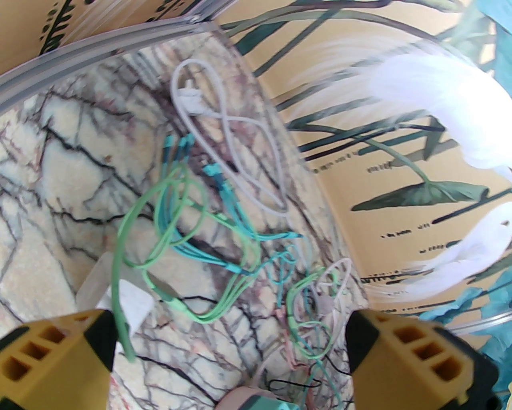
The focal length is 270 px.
Sideways move to line up with the white charger seen at x=129, y=304, please. A rough figure will do. Use a full sentence.
Answer: The left/right gap between the gripper fingers and the white charger seen at x=129, y=304 measures 0.06 m left.
